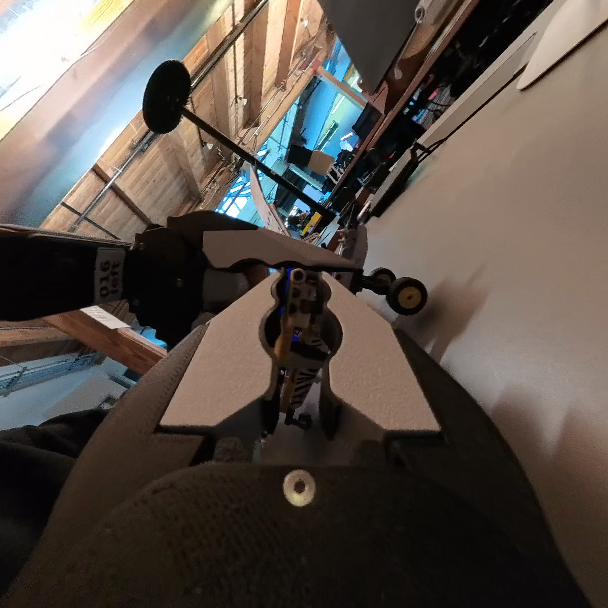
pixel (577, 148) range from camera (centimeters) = 18.1
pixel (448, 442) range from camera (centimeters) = 6.2
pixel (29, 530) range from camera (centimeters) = 24.6
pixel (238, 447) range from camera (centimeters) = 6.0
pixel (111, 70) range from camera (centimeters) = 208.3
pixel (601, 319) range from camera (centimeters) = 11.4
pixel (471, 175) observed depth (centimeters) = 30.1
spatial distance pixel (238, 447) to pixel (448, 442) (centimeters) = 4.6
